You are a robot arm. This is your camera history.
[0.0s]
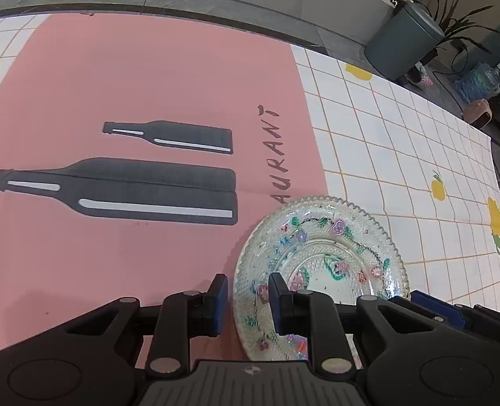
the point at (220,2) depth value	102.2 cm.
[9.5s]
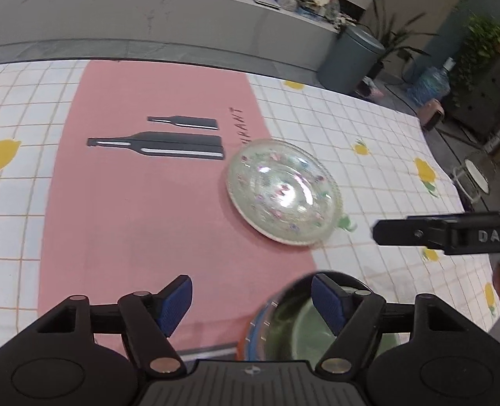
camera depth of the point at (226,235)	30.8 cm.
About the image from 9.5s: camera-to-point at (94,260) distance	24.0 cm.
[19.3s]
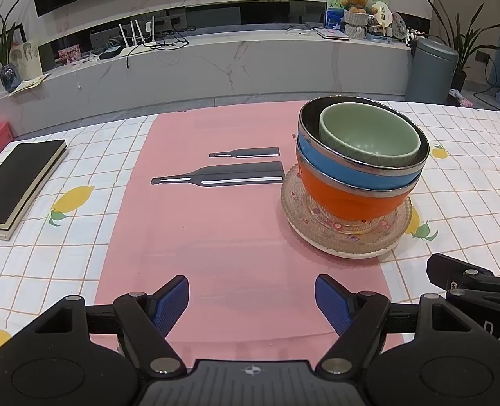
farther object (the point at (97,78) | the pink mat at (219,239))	The point at (97,78).
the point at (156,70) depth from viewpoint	132.7 cm.
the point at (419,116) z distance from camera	49.9 cm.
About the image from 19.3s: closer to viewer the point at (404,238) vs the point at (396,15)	The point at (404,238).
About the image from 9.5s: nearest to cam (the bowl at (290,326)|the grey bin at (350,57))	The bowl.
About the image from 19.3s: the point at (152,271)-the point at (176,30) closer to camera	The point at (152,271).
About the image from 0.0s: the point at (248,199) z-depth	21.0 cm.
